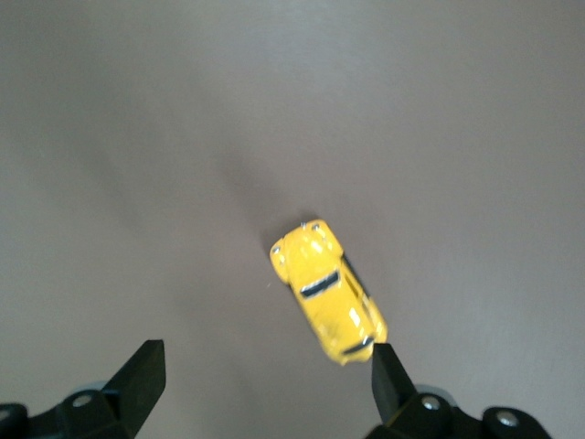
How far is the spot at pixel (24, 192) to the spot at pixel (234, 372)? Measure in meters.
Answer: Best guess: 0.210 meters.
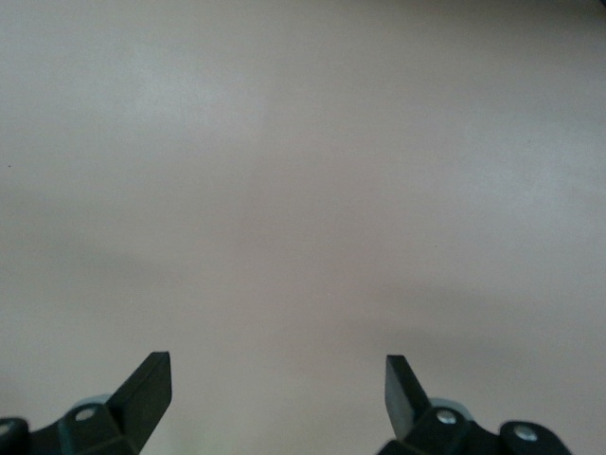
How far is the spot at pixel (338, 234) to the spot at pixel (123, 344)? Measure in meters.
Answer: Best guess: 0.394 meters.
